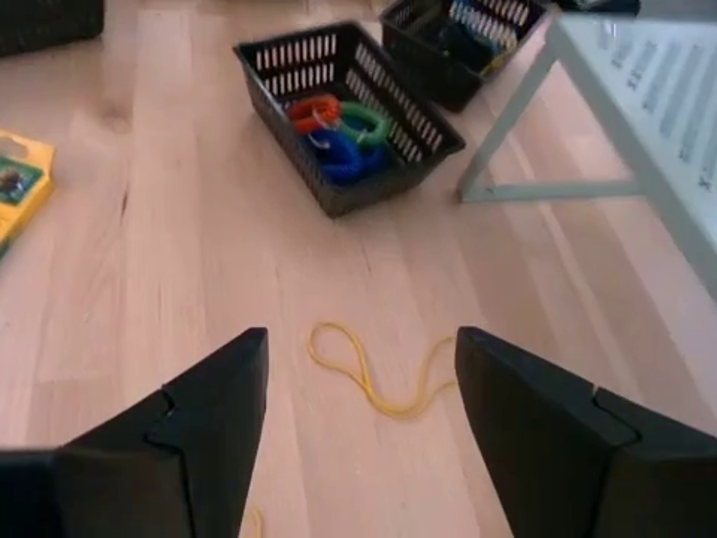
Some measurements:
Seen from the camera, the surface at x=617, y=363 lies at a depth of 34.7 centimeters.
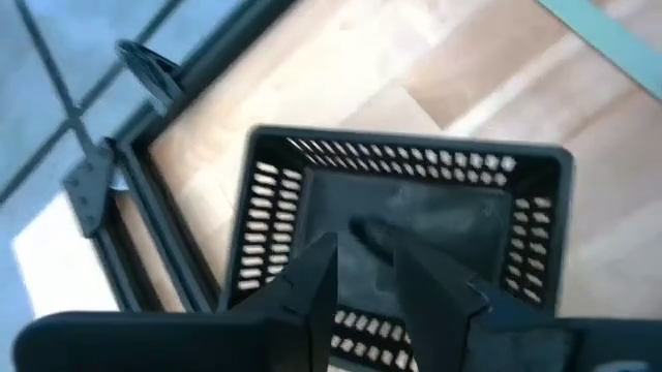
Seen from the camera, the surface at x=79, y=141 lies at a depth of 156.4 centimeters.
